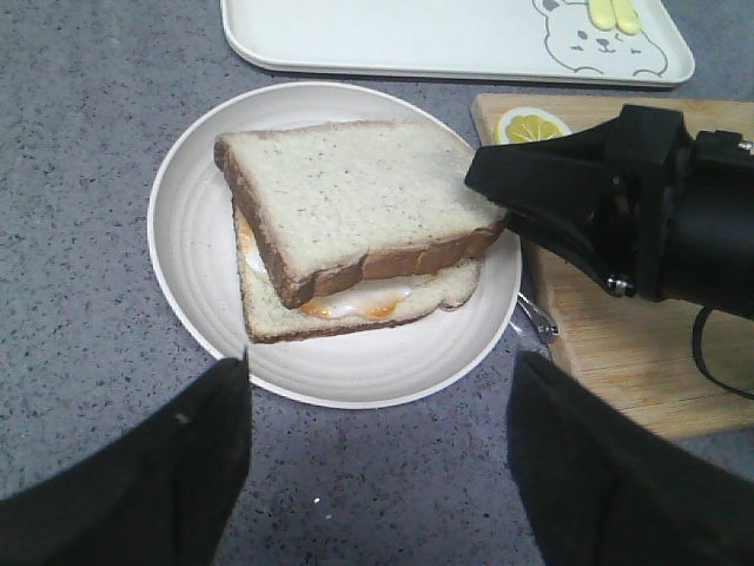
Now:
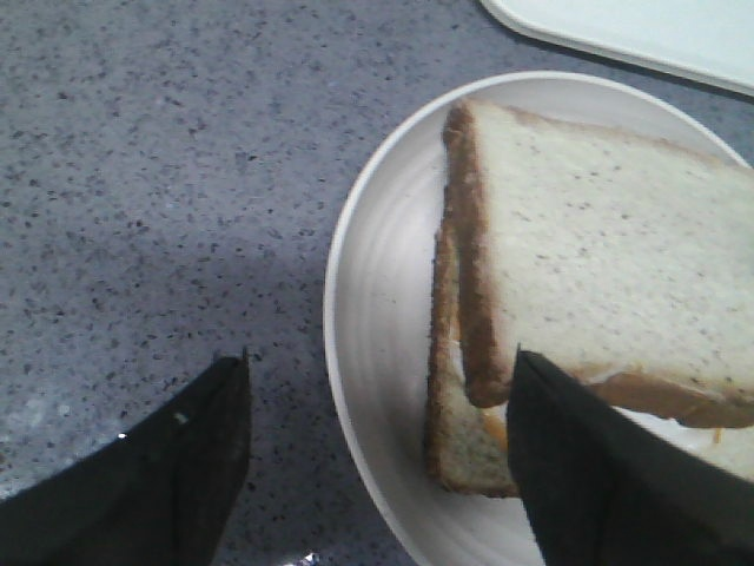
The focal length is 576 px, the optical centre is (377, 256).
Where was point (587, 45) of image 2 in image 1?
[315, 67]
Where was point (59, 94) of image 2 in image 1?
out of view
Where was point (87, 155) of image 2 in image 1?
out of view
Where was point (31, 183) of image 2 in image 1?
out of view
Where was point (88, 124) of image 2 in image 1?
out of view
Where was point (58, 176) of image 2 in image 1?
out of view
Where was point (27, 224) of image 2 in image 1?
out of view
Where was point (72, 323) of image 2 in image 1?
out of view
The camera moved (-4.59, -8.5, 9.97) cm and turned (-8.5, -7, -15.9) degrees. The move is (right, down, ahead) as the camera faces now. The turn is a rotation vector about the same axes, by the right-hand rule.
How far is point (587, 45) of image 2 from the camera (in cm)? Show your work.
Match in image 1: (315, 67)
Lens distortion: small
Corrected for the turn = (315, 67) rotated by (8.5, 7, 15.9) degrees = (453, -33)
Shift in x = 453 − 587 = -134 px
Pixels from centre = 453 − 377 = 76 px
Depth = (focal length × move right − pixels from centre × move ahead) ÷ shift = (576 × (-4.59) − 76 × 9.97) ÷ (-134) = (-2643.84 − 757.72) ÷ (-134) = -3401.56 ÷ (-134) = 25.4 cm
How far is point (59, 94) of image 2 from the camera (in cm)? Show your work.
Match in image 1: out of view, so can't triangulate
Depth by eye ≈ 20.3 cm
